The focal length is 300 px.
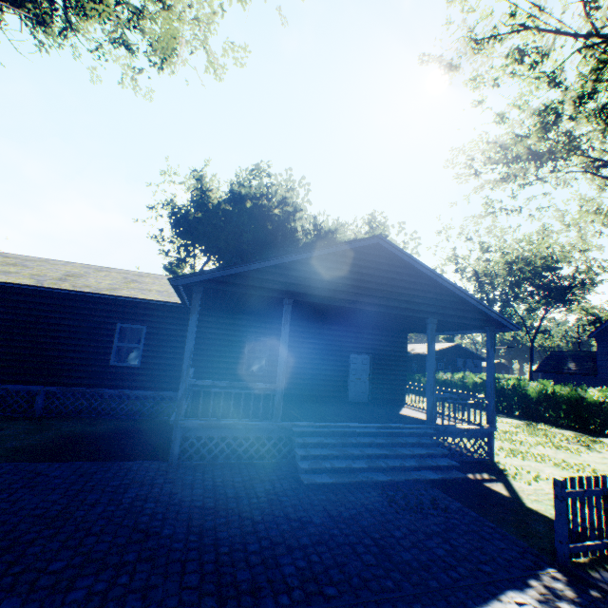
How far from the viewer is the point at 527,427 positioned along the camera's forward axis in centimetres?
1664

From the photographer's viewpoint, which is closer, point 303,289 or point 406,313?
point 303,289

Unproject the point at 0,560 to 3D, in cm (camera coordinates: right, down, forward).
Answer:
(-390, 329, 391)

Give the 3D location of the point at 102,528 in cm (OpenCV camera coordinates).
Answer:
(-314, 349, 473)

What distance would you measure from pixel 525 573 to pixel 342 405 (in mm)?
8561

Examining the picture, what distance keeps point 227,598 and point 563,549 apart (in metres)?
5.07

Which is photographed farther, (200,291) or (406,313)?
(406,313)

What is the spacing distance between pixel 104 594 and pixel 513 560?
582cm

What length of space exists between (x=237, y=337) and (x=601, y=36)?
19.1 metres

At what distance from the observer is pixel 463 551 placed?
4.93 meters

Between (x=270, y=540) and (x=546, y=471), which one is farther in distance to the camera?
(x=546, y=471)

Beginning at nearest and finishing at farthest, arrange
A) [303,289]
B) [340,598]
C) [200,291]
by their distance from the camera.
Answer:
1. [340,598]
2. [200,291]
3. [303,289]

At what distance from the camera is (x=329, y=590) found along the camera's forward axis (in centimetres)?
386

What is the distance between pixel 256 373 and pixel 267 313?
2.83 metres

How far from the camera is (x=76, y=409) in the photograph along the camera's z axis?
12.2 m

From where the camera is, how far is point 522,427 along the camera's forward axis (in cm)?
1678

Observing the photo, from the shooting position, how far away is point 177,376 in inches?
480

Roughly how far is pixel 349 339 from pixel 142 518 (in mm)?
10862

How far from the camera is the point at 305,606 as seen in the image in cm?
357

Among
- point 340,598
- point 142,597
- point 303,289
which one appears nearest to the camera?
point 142,597

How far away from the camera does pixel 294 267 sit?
8.96 m

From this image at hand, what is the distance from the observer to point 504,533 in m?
5.59

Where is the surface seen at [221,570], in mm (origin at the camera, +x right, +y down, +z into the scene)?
(-1095, 3551, 4051)
